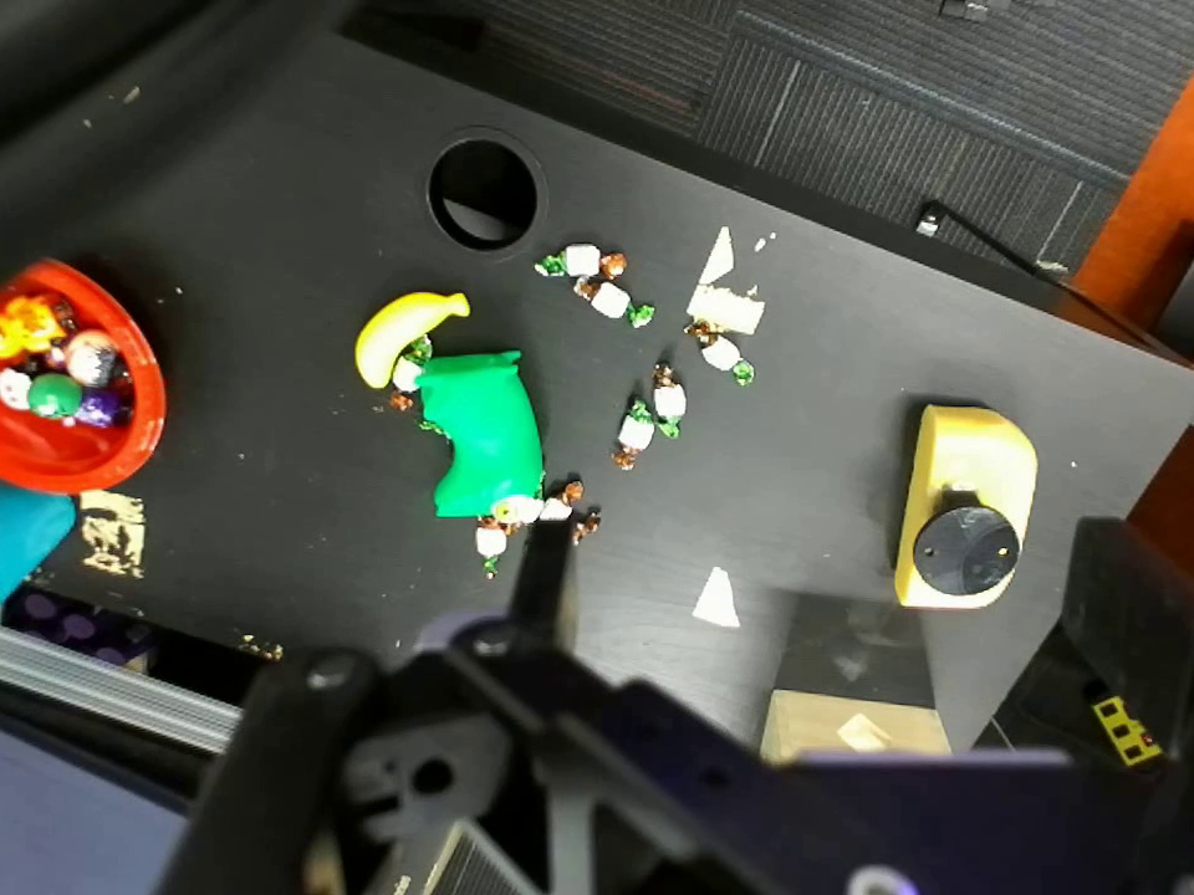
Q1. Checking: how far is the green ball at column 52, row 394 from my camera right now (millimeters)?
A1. ~616 mm

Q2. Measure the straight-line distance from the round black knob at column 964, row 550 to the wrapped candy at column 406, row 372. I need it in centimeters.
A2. ~40.9 cm

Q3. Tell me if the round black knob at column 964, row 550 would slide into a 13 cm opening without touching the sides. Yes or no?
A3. Yes

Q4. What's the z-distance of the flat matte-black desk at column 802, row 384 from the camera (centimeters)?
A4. ~66.4 cm

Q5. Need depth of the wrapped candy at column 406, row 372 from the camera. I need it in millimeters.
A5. ~653 mm

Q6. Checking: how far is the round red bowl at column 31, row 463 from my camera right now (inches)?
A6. ~25.7 in

